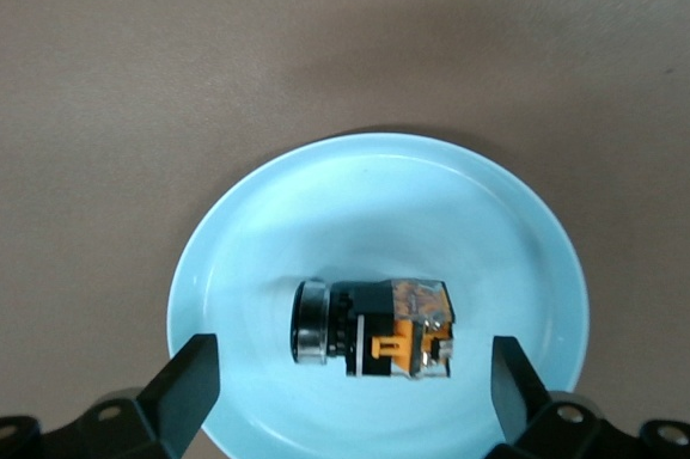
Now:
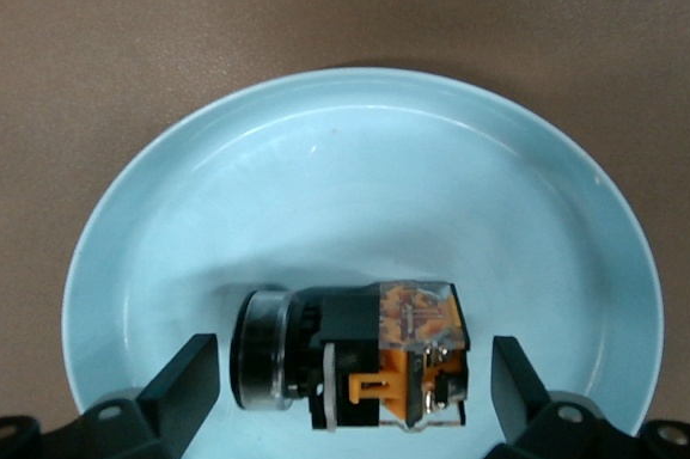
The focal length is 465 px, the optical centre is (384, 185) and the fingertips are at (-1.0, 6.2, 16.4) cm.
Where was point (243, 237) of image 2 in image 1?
[295, 243]
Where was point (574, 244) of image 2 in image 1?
[529, 257]
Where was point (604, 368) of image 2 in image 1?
[548, 345]
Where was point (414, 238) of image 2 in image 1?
[417, 248]
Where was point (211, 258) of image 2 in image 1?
[270, 259]
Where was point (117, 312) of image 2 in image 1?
[201, 298]
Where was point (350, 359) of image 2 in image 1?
[375, 325]
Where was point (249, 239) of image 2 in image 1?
[299, 245]
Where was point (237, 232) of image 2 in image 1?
[291, 239]
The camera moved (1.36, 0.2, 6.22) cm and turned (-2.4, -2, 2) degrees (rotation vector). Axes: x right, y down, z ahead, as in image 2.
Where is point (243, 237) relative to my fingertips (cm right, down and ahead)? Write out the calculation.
In image 1: (295, 243)
Lens distortion: small
Corrected for the turn = (295, 243) rotated by (2.4, 2, -2) degrees = (314, 226)
Disparity in x = 314 - 243 = 71 px
Pixels from centre = 314 - 384 = -70 px
Depth = (focal length · move right - pixels from centre · move ahead) / disparity = (465 · 1.36 - (-70) · 6.22) / 71 = (632.4 - (-435.4)) / 71 = 1067.8 / 71 = 15.0 cm
Right of the camera = (x - centre x) · depth / focal length = (243 - 384) · 15.0 / 465 = -4.5 cm
Down from the camera = (y - centre y) · depth / focal length = (237 - 185) · 15.0 / 465 = 1.7 cm
Offset = (right, down, depth) - fingertips = (-4.5, 1.7, 15.0) - (-1.0, 6.2, 16.4) = (-3.5, -4.5, -1.4) cm
Would closing now pinch that exact spot? no
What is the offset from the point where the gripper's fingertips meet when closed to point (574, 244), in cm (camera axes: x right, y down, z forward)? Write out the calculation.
In image 1: (529, 257)
Lens distortion: small
Corrected for the turn = (529, 257) rotated by (2.4, 2, -2) degrees = (548, 232)
Disparity in x = 548 - 574 = -26 px
Pixels from centre = 548 - 384 = 164 px
Depth = (focal length · move right - pixels from centre · move ahead) / disparity = (465 · 1.36 - 164 · 6.22) / (-26) = (632.4 - 1020.08) / (-26) = -387.68 / (-26) = 14.9 cm
Right of the camera = (x - centre x) · depth / focal length = (574 - 384) · 14.9 / 465 = 6.1 cm
Down from the camera = (y - centre y) · depth / focal length = (244 - 185) · 14.9 / 465 = 1.9 cm
Offset = (right, down, depth) - fingertips = (6.1, 1.9, 14.9) - (-1.0, 6.2, 16.4) = (7.1, -4.3, -1.5) cm
Would closing now pinch that exact spot? no
